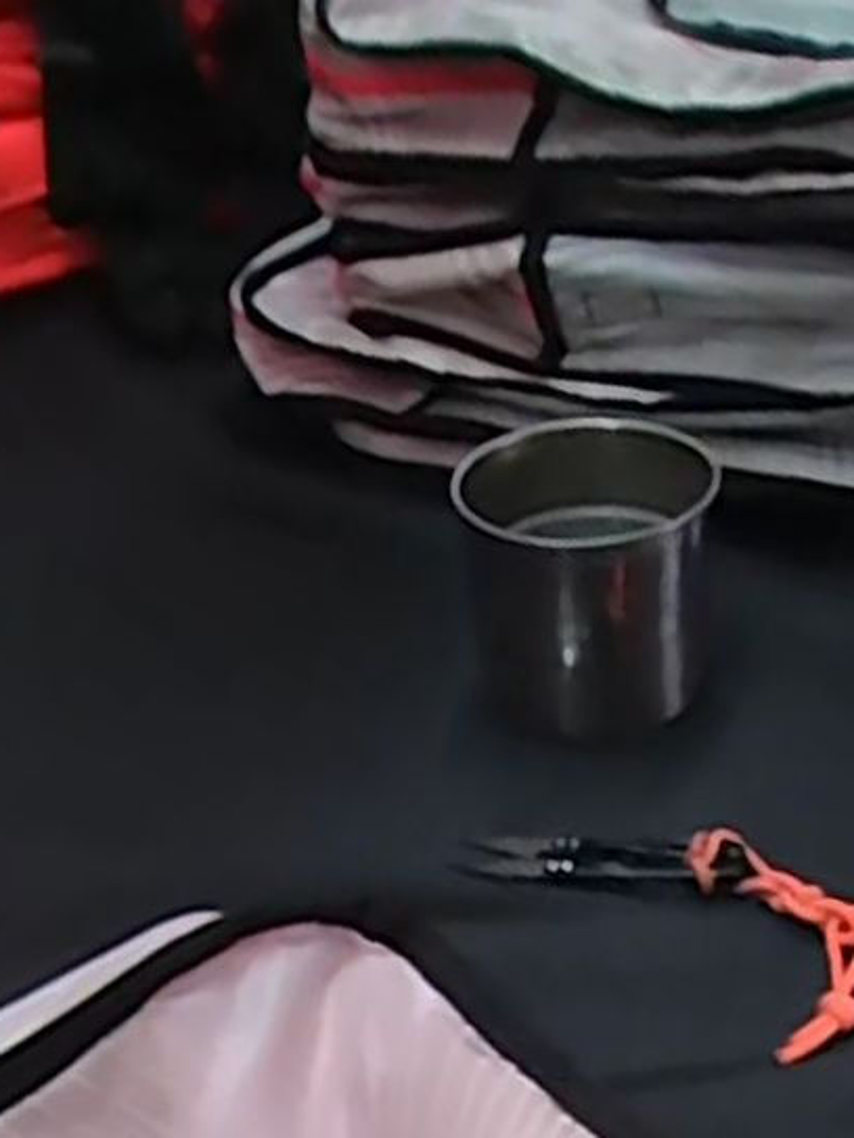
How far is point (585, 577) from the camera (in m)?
0.57
